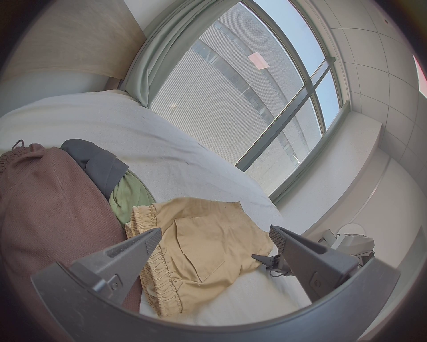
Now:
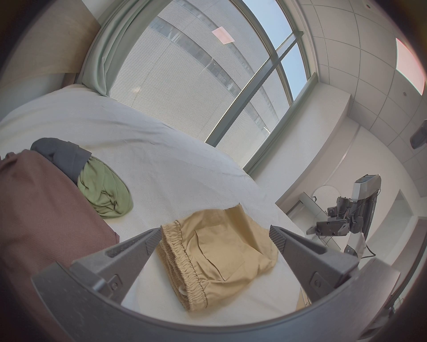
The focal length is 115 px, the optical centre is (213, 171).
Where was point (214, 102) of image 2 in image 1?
[248, 128]
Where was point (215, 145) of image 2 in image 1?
[244, 170]
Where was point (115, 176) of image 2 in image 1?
[151, 197]
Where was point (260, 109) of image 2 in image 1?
[290, 136]
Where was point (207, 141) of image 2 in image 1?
[237, 165]
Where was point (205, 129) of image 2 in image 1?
[236, 152]
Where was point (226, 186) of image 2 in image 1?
[253, 217]
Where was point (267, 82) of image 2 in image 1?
[300, 110]
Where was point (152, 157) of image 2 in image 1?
[186, 178]
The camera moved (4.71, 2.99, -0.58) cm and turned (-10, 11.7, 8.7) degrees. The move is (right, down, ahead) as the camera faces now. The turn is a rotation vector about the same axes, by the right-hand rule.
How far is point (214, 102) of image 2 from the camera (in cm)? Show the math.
Match in image 1: (248, 128)
Lens distortion: too large to triangulate
Depth by eye ~ 129.9 cm
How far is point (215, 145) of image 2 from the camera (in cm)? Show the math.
Match in image 1: (244, 170)
Lens distortion: small
Without the rotation = (244, 170) rotated by (10, -11.7, -8.7) degrees = (218, 147)
Parallax in x = 218 - 215 = 3 px, too small to triangulate
Depth by eye ~ 157.5 cm
